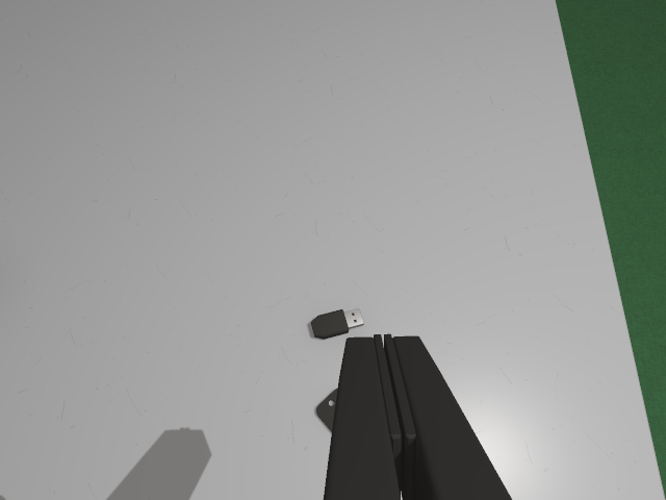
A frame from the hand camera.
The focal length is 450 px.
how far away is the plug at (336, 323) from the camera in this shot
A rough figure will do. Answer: ~32 cm
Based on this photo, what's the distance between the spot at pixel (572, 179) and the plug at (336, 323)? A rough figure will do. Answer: ~24 cm
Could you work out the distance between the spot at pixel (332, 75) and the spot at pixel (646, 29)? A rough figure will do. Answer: ~188 cm
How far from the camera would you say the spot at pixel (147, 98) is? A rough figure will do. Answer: ~42 cm
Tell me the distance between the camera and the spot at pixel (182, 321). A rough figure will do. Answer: ~33 cm
